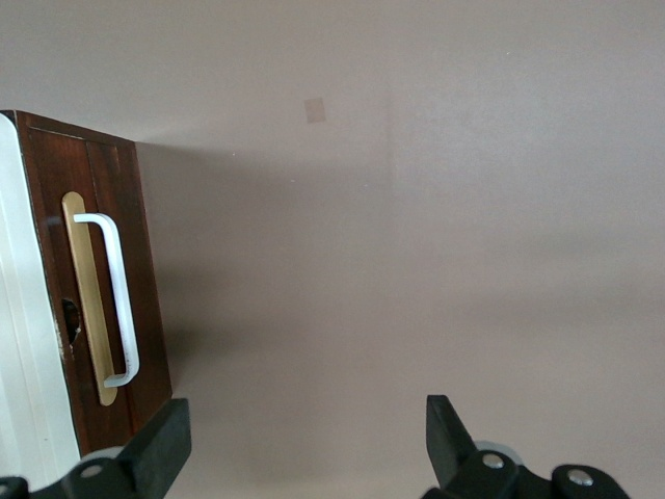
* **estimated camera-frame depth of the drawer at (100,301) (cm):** 38.8
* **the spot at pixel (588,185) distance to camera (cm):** 54.7
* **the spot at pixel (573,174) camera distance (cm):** 54.4
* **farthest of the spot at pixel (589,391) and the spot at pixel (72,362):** spot at pixel (589,391)
